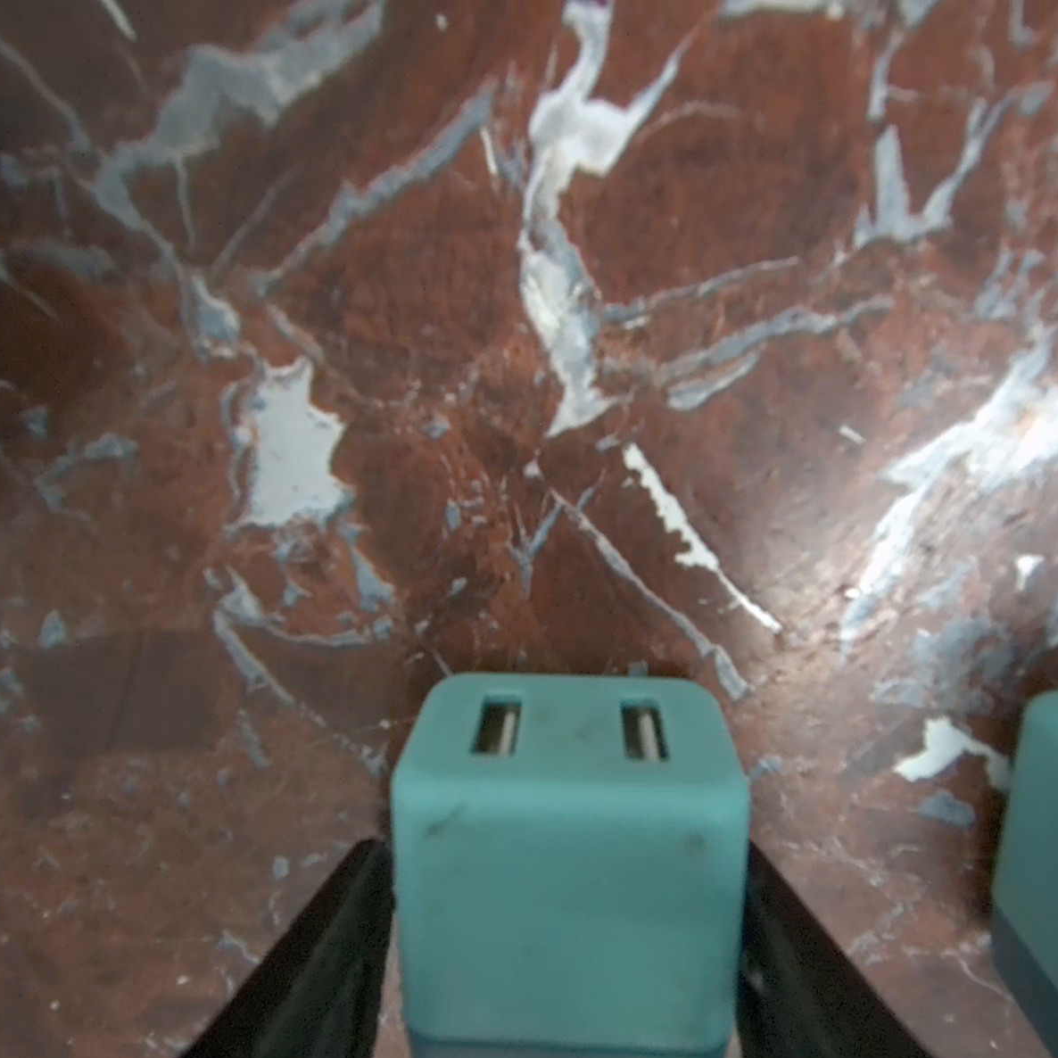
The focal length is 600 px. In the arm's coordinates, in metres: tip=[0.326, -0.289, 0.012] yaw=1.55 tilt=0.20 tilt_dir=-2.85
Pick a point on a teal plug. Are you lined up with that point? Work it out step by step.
Teal plug: at (567, 891)
Spot straight below the gripper: (553, 879)
Gap right in the image ~ 0.004 m
Gap up in the image ~ 0.022 m
Image right, in the arm's axes = (cos(yaw), sin(yaw)) = (cos(1.55), sin(1.55)) = (0.021, 1.000)
Image up, in the arm's axes = (-sin(yaw), cos(yaw)) = (-1.000, 0.021)
Move = gap right * image right + gap up * image up = 0.004 * (0.021, 1.000) + 0.022 * (-1.000, 0.021) = (-0.022, 0.004) m
Target = tip + move = (0.326, -0.289) + (-0.022, 0.004) = (0.304, -0.285) m
Length of the move = sqrt((-0.022)**2 + 0.004**2) = 0.022 m
Lined up (within 0.02 m)? 0.022 >= 0.02, so no
